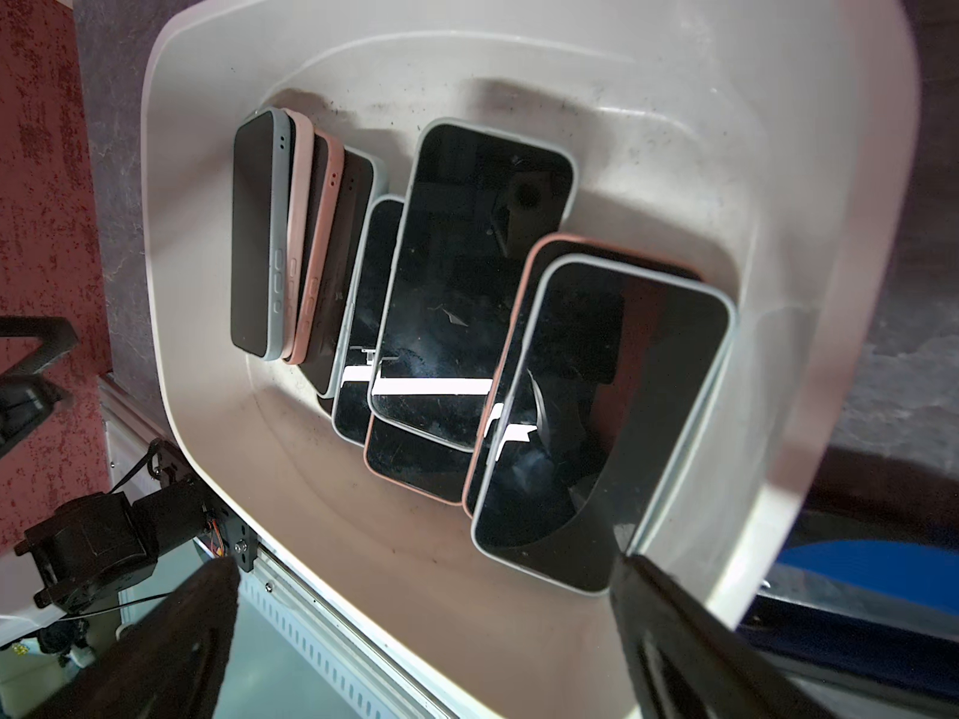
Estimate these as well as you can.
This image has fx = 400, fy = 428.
How long is a straight line from the fingertips to the grey-edged phone located at (261,148)?
265mm.
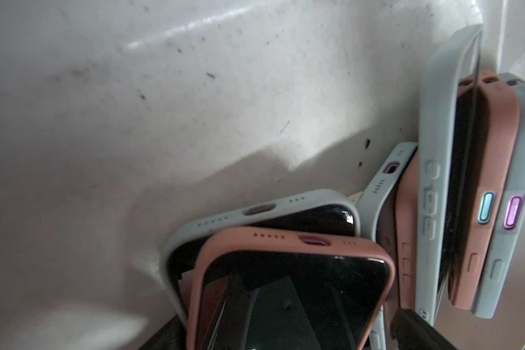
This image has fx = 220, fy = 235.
How long is a straight line from the fingertips to the white-edged phone located at (377,202)?
59mm.
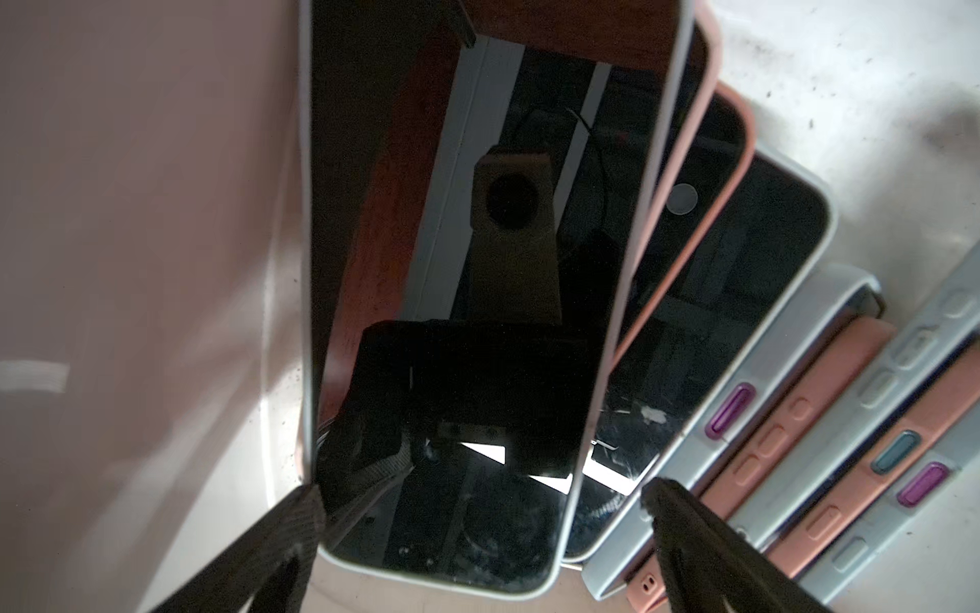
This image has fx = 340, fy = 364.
How long is a straight line from the fingertips to the pink-cased phone located at (859,341)?
127mm.
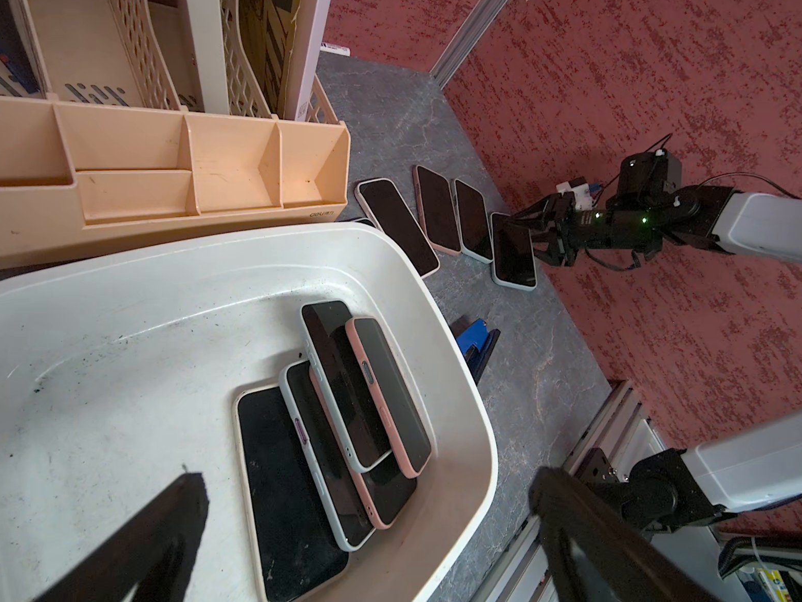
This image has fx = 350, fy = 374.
How long is a straight line from the fingertips to the phone located at (380,200)?
433mm.
